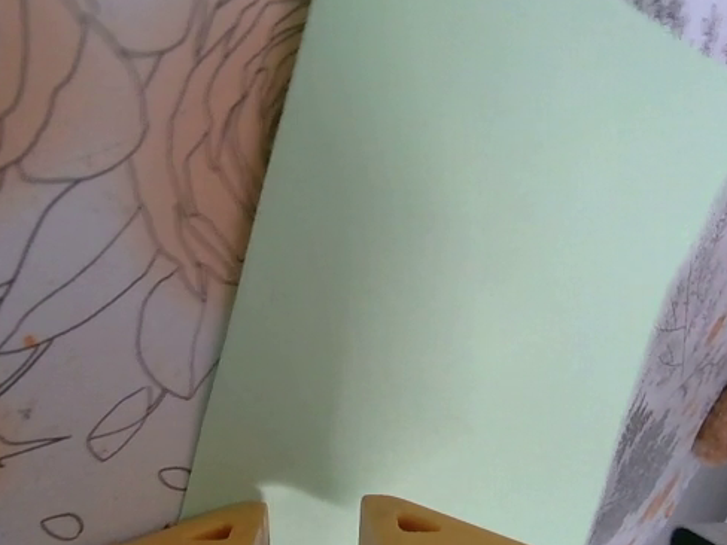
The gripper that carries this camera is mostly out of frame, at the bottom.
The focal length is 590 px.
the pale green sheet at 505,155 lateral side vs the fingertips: right
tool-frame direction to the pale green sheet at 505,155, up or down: up
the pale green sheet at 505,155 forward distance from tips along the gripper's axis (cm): 2.8
